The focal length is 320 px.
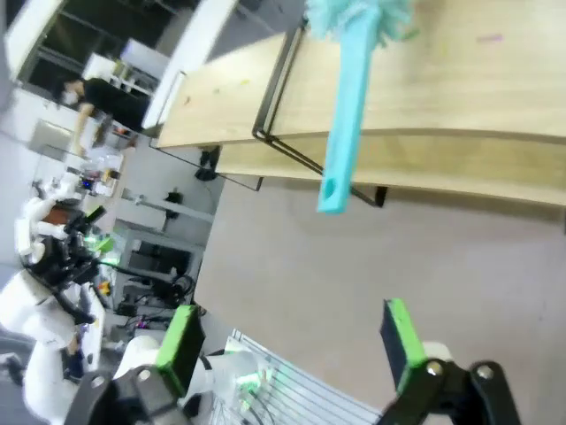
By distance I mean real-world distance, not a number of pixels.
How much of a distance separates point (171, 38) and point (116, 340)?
17.340 feet

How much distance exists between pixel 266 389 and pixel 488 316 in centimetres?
72.3

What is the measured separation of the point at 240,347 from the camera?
3.379 feet

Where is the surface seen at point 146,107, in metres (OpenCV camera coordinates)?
(-1.041, -0.850, 2.189)

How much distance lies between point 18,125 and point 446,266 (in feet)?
20.985

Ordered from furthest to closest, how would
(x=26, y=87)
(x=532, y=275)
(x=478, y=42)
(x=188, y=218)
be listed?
(x=26, y=87) > (x=188, y=218) > (x=532, y=275) > (x=478, y=42)

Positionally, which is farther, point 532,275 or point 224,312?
point 224,312

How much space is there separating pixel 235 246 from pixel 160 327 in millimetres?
1882

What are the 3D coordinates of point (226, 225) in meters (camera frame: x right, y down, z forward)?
(-0.179, 0.021, 1.013)

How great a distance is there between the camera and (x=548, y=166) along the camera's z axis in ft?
1.022

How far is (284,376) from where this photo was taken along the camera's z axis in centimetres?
89.3

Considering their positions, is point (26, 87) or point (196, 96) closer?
point (196, 96)

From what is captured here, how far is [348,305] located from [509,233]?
362 millimetres

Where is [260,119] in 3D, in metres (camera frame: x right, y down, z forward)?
(-0.030, -0.134, 0.418)

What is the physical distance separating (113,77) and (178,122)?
14.726ft

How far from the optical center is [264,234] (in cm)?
88.4

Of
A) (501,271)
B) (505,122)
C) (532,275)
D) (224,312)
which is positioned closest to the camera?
(505,122)

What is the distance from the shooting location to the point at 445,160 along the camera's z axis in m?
0.424

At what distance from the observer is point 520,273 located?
0.433m

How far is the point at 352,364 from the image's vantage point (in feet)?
2.008

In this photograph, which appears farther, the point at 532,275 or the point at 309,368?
the point at 309,368

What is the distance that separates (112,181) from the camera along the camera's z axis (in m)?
2.022

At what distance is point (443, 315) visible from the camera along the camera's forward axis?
20.21 inches
